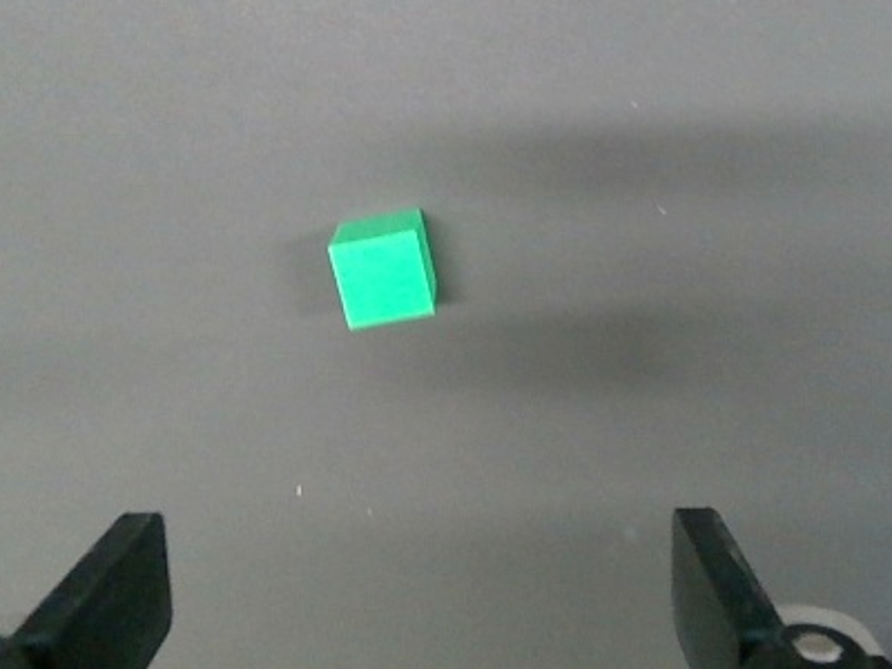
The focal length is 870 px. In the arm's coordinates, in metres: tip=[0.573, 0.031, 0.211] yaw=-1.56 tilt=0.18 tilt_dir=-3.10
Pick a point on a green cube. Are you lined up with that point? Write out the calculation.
Green cube: at (384, 270)
Where the gripper would land: (450, 253)
Error right in the image ≈ -0.025 m
Error up in the image ≈ 0.002 m
Image right, in the arm's axes = (cos(yaw), sin(yaw)) = (cos(-1.56), sin(-1.56)) = (0.011, -1.000)
Image up, in the arm's axes = (-sin(yaw), cos(yaw)) = (1.000, 0.011)
Move = error right * image right + error up * image up = -0.025 * (0.011, -1.000) + 0.002 * (1.000, 0.011) = (0.002, 0.025) m
Goal = tip + move = (0.573, 0.031) + (0.002, 0.025) = (0.575, 0.056) m
Distance to move = sqrt(0.002^2 + 0.025^2) = 0.025 m
Lined up (within 0.02 m)? 0.025 >= 0.02, so no
